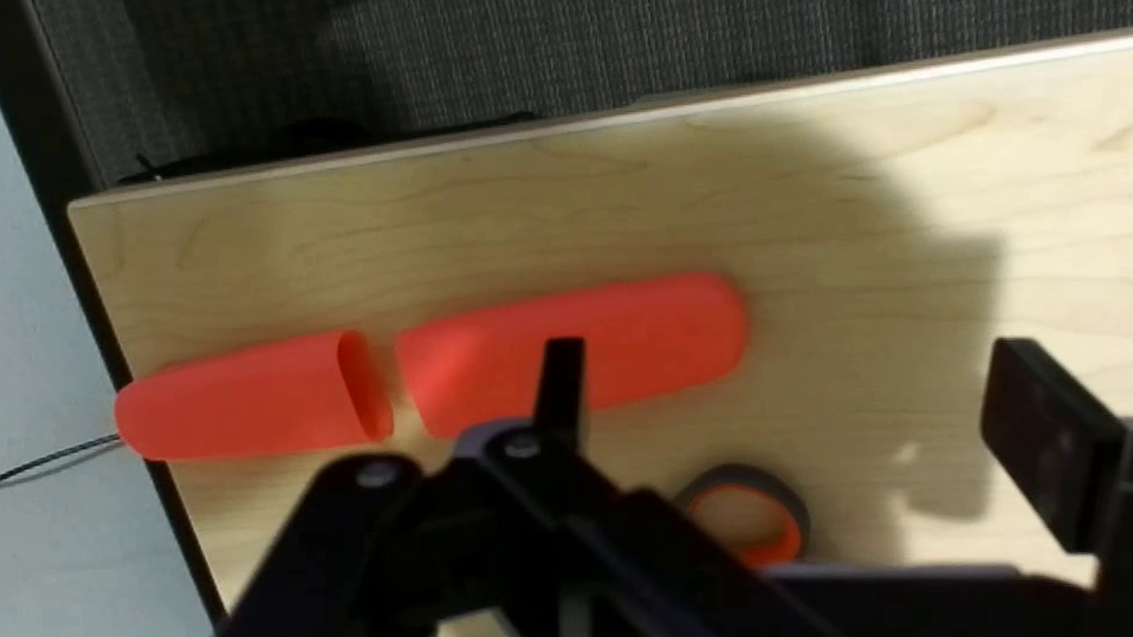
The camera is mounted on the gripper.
* **the hollow red tube seen at (237, 402) - width:** 39 mm
* **the hollow red tube seen at (237, 402) camera range:** 309 mm
* **the hollow red tube seen at (237, 402)–the scissors seen at (778, 546) distance:** 198 mm
